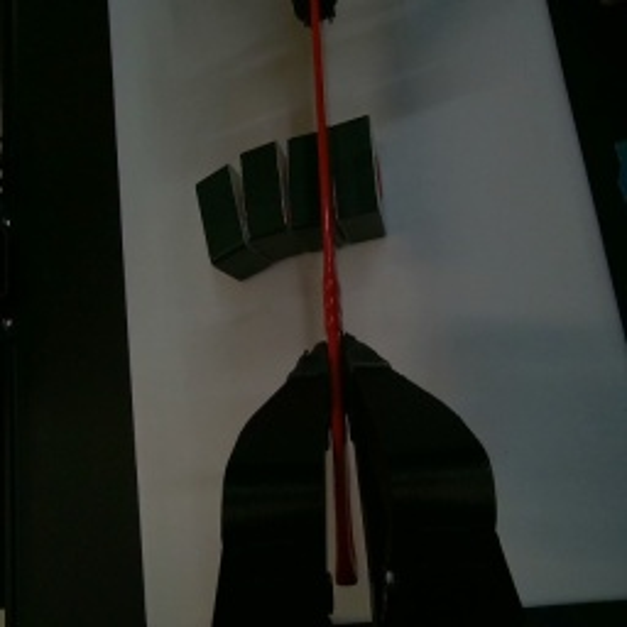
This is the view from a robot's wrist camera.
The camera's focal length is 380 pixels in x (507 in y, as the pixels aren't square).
**Question:** what is distance between the spot at pixel (x=3, y=402) and the spot at pixel (x=478, y=285)
Report lengths in inches.
**Answer:** 13.0 inches

**Question:** What's the depth to the spot at pixel (x=216, y=358) (inches)?
**Answer:** 9.4 inches

**Question:** what is distance of the spot at pixel (x=571, y=287) to the camera
Report lengths in inches.
**Answer:** 7.5 inches

**Question:** Distance of the spot at pixel (x=77, y=554) from the lens (inches)?
**Answer:** 9.8 inches

**Question:** The spot at pixel (x=3, y=402) is further than the spot at pixel (x=586, y=143) by how much (inches)?
**Answer:** 3.2 inches

**Question:** How far is the spot at pixel (x=478, y=285) from where the picture was taken (inches)?
**Answer:** 8.0 inches

**Question:** Quick one: depth of the spot at pixel (x=581, y=231) (inches)?
**Answer:** 7.6 inches

**Question:** How far are the spot at pixel (x=581, y=231) and the spot at pixel (x=586, y=143) from each other (inches)?
**Answer:** 1.4 inches

